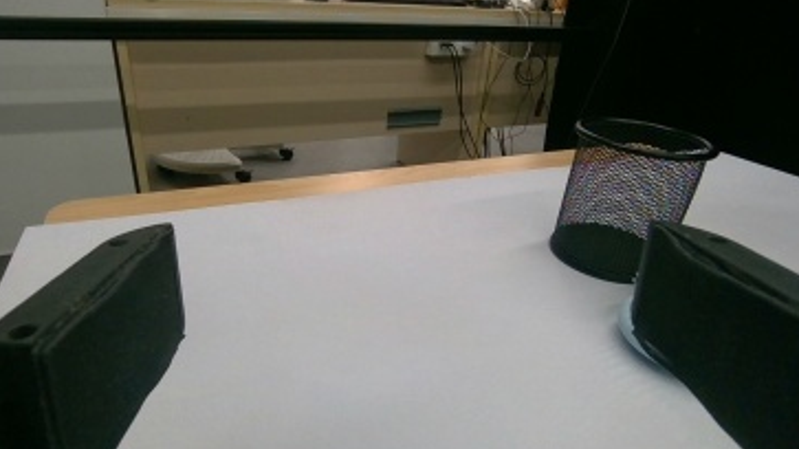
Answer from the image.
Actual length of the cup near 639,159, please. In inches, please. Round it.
5 in
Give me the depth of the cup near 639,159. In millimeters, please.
302 mm
